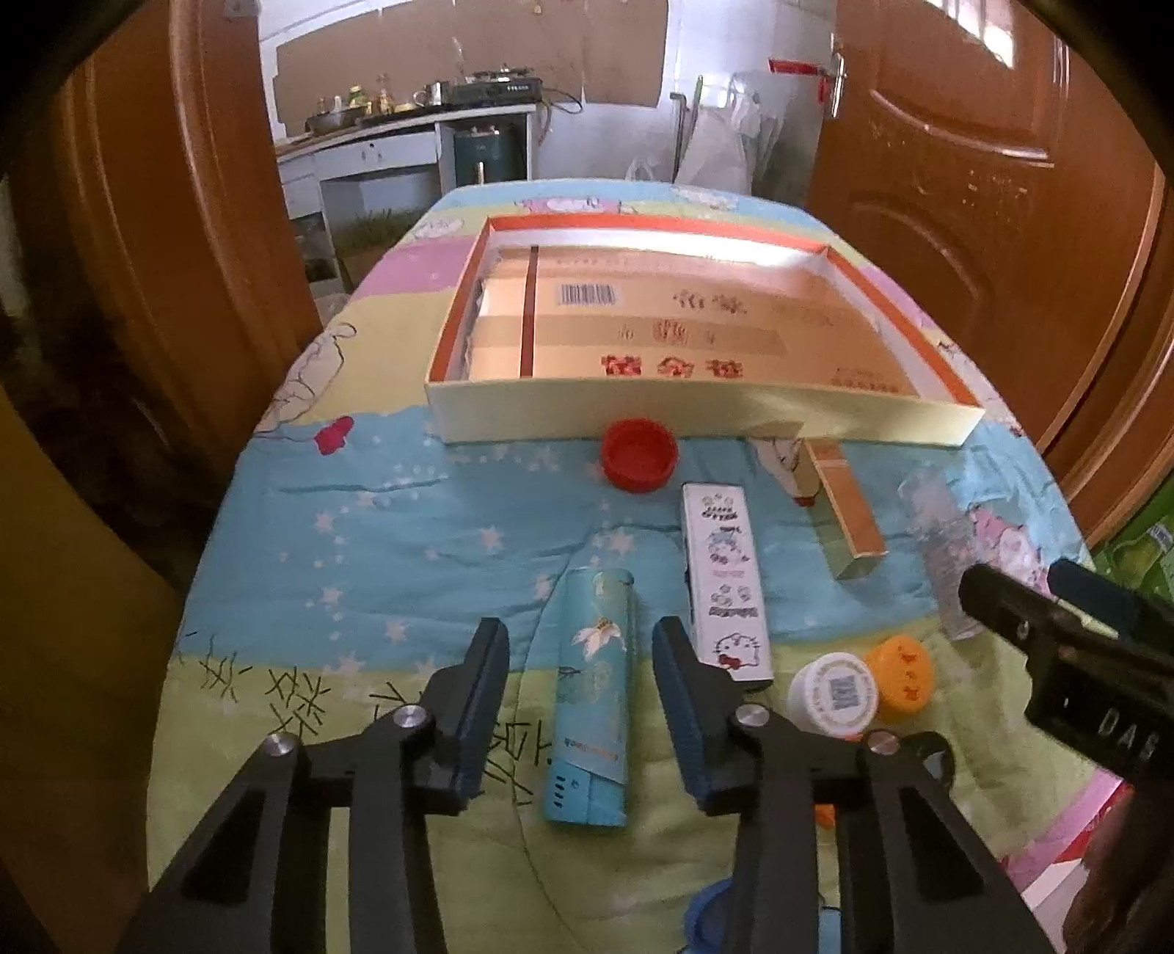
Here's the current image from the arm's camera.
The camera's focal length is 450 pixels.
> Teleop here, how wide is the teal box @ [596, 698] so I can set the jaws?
2.2 centimetres
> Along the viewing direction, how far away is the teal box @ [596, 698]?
12.0 centimetres
